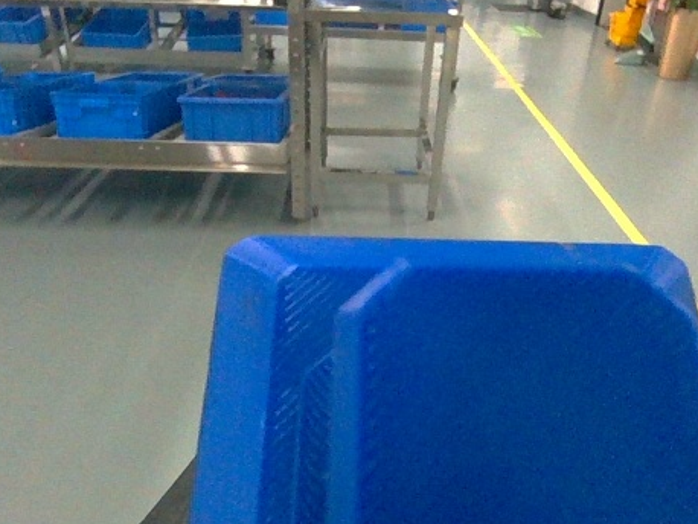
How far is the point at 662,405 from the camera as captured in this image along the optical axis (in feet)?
0.204

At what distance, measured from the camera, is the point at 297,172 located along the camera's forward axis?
7.704 ft

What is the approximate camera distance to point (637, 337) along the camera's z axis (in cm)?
6.2

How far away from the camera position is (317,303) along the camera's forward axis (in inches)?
2.62

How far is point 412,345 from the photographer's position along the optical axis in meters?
0.061

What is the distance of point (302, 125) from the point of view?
7.426ft

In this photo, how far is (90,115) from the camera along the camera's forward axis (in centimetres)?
219.3

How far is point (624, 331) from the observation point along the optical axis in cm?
6.2
